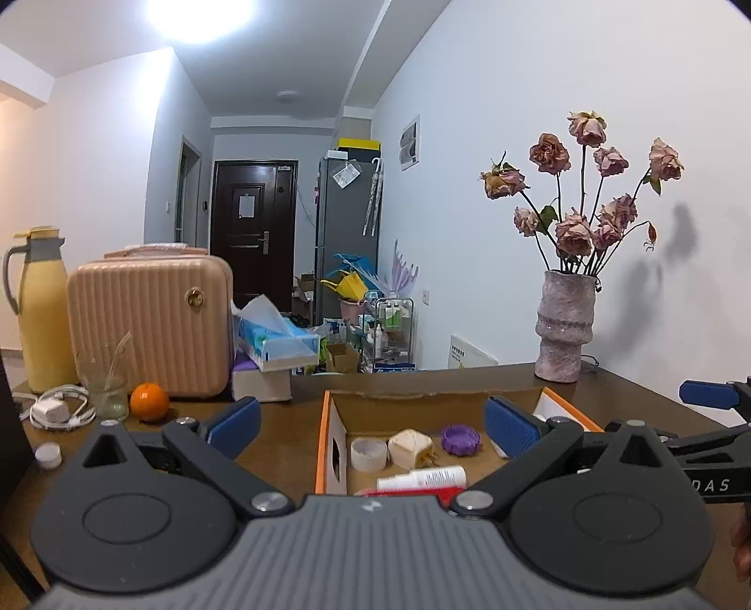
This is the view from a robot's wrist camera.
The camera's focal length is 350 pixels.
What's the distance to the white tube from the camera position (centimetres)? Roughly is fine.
34 centimetres
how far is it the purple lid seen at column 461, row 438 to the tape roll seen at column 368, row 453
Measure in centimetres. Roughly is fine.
13 centimetres
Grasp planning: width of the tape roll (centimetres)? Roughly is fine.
5 centimetres
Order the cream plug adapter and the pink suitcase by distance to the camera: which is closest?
The cream plug adapter
